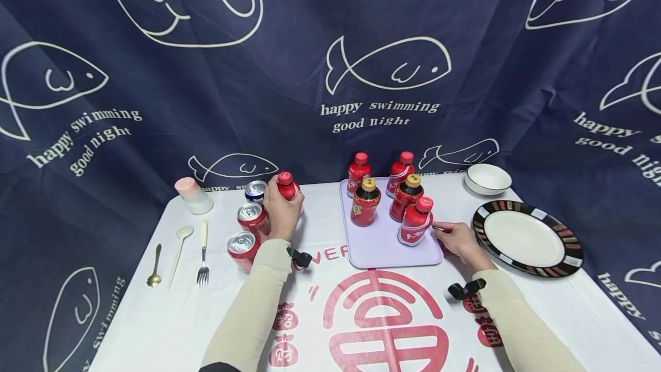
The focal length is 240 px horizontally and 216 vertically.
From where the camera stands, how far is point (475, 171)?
0.67 meters

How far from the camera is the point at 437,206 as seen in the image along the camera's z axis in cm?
67.9

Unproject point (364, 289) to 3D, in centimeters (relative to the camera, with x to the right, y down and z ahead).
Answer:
(8.4, 24.2, 51.2)

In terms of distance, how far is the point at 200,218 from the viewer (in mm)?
656

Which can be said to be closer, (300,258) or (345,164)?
(300,258)

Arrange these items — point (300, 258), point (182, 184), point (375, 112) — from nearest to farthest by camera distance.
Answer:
point (300, 258) < point (375, 112) < point (182, 184)

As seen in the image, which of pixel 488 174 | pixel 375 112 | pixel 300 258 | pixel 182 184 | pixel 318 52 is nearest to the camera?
pixel 318 52

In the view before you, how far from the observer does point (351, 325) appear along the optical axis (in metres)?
0.46

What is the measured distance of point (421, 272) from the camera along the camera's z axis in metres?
0.54

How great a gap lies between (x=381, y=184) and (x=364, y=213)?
7.44 inches

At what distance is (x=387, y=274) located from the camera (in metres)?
0.53

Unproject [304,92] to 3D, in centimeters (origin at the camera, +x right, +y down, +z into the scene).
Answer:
(-4.0, -20.2, 47.3)

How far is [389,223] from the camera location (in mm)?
623

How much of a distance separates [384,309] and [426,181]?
0.43 meters

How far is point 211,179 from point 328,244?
0.39 meters

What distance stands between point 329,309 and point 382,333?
0.356 ft

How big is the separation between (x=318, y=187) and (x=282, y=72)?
0.37m

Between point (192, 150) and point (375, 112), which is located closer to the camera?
point (375, 112)

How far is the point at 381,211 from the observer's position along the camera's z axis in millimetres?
649

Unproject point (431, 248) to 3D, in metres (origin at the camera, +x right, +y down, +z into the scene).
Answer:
(0.249, 0.162, 0.566)

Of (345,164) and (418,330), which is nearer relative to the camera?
(418,330)

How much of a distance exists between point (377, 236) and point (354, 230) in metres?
0.06

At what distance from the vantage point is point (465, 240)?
49.4 cm
